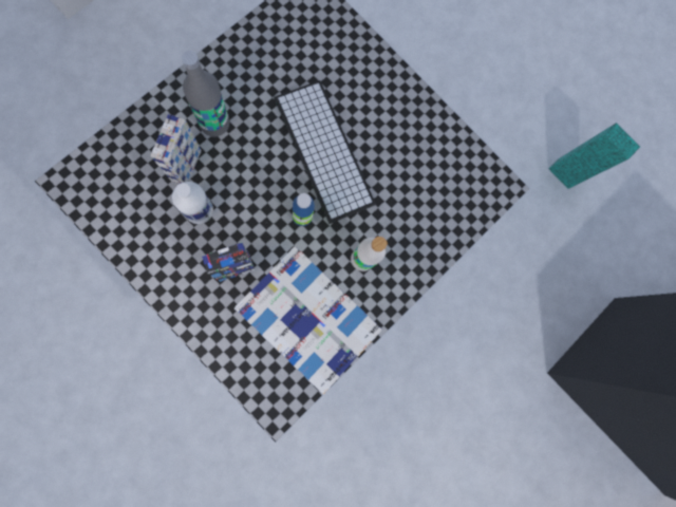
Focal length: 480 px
Is the keyboard at (324, 151) more in the foreground than point (214, 94)? True or false?
false
Given point (594, 387) and the bottle at (204, 97), return the one farther from the camera.
point (594, 387)
I need to know: is point (222, 274) over 200 cm from the camera? True or false?
false
Does point (254, 247) lie farther from the camera than point (345, 392)? True or false?
false
What's the length of the vector from the keyboard at (324, 151) to the bottle at (204, 97) (centimetres)?
32.7 cm
From the camera, how far is point (310, 177) (centimetres)?
121.5 cm
Could you work out the distance between point (319, 321) and point (254, 247) (centimetres)?
24.2 cm
I'm wondering how far point (345, 392) is from point (214, 94). I need it in centimetres.
132.8 cm
